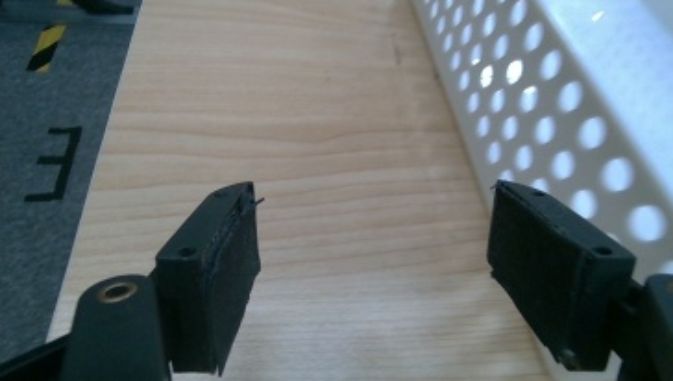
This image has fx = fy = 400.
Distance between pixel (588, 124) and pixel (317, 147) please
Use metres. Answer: Around 0.11 m
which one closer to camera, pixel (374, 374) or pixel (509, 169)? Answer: Pixel (374, 374)
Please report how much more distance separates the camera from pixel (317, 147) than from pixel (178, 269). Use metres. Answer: Around 0.12 m
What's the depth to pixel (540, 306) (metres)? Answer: Around 0.08 m
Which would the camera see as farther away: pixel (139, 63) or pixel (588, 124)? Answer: Pixel (139, 63)
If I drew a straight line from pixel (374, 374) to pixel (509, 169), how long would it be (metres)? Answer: Around 0.10 m
